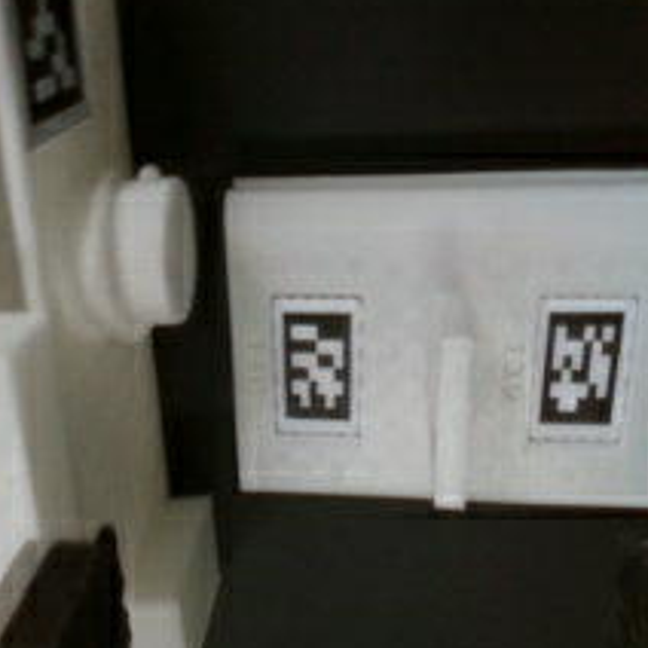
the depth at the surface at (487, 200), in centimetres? 12.7 cm
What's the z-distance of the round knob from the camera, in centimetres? 11.1 cm
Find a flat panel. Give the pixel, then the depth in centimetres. (447, 288), 13.2 cm
